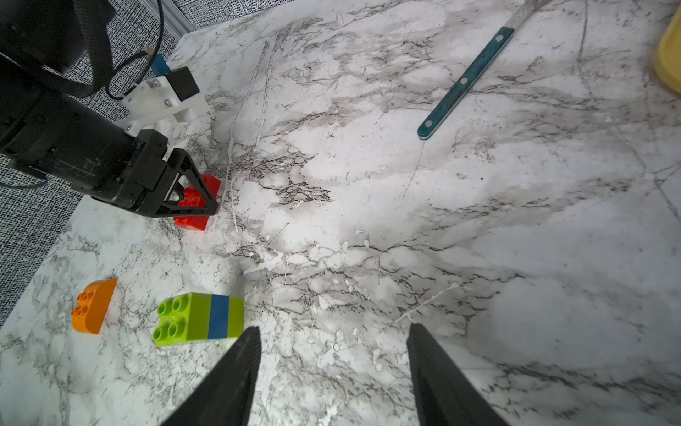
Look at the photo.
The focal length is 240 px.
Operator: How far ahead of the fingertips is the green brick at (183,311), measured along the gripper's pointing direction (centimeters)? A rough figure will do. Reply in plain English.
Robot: The remaining forward travel before the fingers are even with the green brick at (183,311) is 6 centimeters.
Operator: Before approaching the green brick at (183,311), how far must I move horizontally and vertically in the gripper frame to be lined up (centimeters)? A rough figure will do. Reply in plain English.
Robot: The in-plane displacement from the gripper axis to the green brick at (183,311) amounts to 11 centimeters left and 6 centimeters down.
